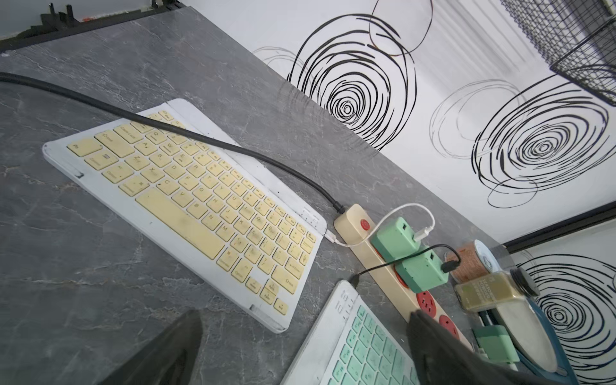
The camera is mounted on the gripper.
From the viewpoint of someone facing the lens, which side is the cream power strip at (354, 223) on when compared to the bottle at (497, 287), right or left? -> Right.
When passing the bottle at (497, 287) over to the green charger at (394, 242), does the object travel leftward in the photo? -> Yes.
